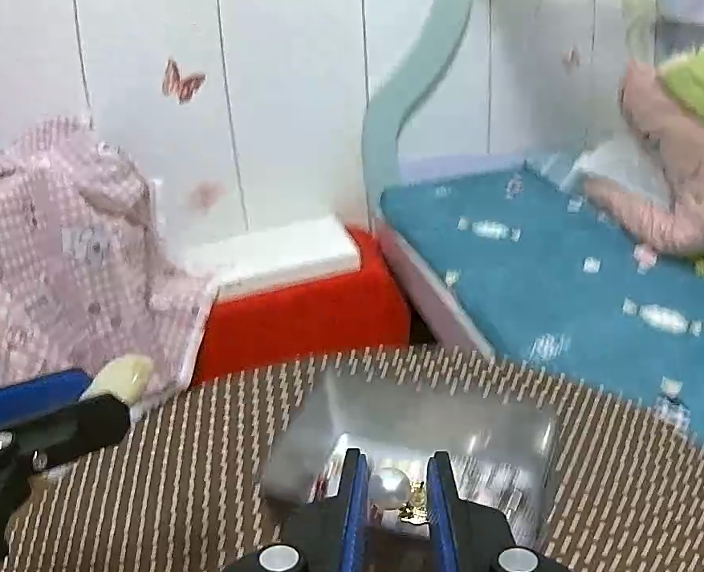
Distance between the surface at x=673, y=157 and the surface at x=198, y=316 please Best guess: 122.7 centimetres.
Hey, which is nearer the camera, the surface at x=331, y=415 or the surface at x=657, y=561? Looks like the surface at x=657, y=561.
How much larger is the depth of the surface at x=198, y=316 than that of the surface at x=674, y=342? by 39.5 centimetres
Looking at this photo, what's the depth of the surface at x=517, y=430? 26.5 centimetres or so.
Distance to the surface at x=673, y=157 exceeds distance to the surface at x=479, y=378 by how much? The surface at x=673, y=157 is 62.2 centimetres farther back.
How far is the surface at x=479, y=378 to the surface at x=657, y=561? ~19.5 centimetres
